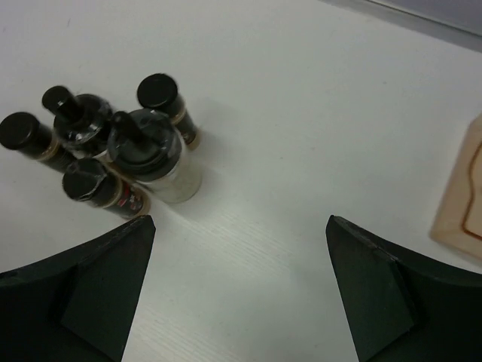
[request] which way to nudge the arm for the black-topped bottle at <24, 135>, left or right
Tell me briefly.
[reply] Left for the black-topped bottle at <24, 135>.
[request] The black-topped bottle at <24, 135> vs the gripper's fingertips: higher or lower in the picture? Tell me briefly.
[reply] The black-topped bottle at <24, 135> is higher in the picture.
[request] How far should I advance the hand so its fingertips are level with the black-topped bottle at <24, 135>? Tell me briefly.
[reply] 13.0 centimeters forward.
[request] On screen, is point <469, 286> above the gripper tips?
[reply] No.
